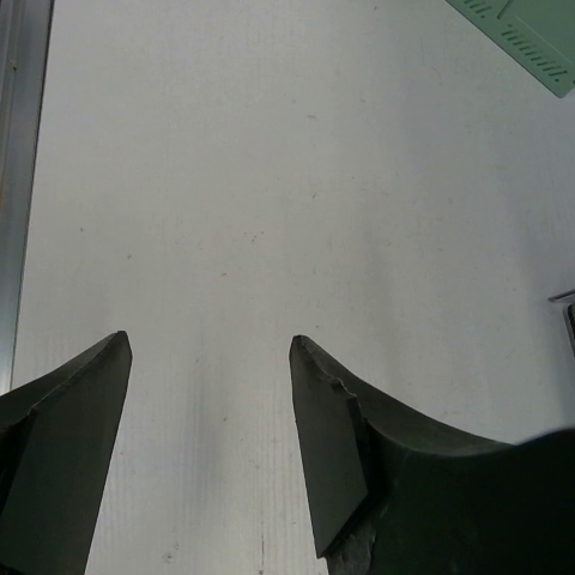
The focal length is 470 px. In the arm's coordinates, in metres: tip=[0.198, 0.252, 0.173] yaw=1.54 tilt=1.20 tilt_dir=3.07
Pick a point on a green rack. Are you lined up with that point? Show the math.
Green rack: pixel (540, 36)
Where the gripper would land if lowered vertically: (194, 394)
Offset right in the picture ≈ 0.260 m
Offset up in the picture ≈ 0.274 m
Picture right, in the arm's axes = (cos(yaw), sin(yaw)) = (cos(1.54), sin(1.54)) = (0.031, 1.000)
Picture up, in the arm's axes = (-sin(yaw), cos(yaw)) = (-1.000, 0.031)
Move = offset right * picture right + offset up * picture up = 0.260 * (0.031, 1.000) + 0.274 * (-1.000, 0.031) = (-0.266, 0.268) m
Goal = tip + move = (0.198, 0.252) + (-0.266, 0.268) = (-0.068, 0.520) m
Distance to move = sqrt((-0.266)^2 + 0.268^2) = 0.378 m
Lined up (within 0.02 m)? 0.378 >= 0.02, so no
